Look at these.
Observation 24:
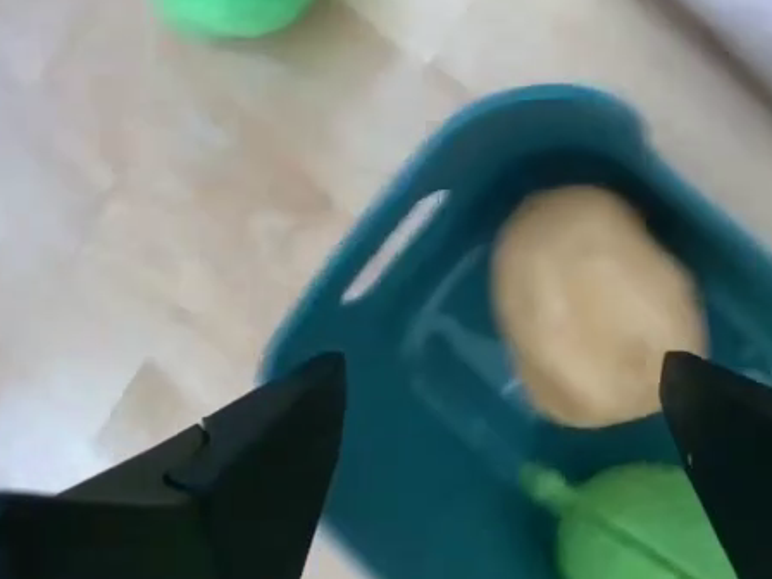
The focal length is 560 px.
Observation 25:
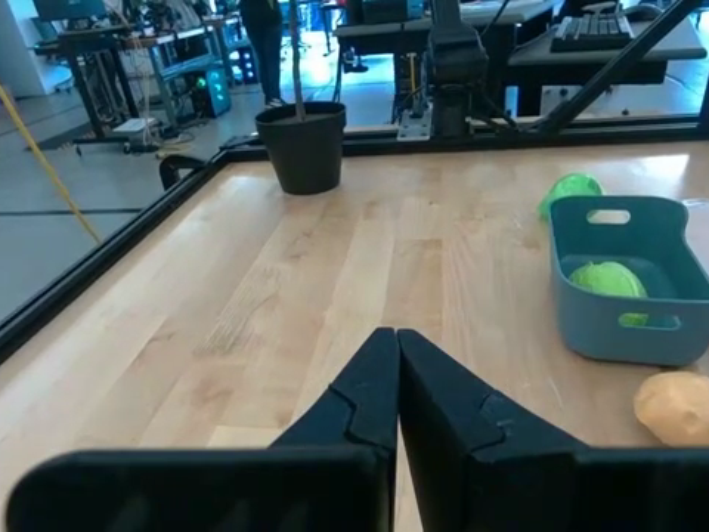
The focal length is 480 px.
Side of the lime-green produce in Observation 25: right.
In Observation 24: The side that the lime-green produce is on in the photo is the left.
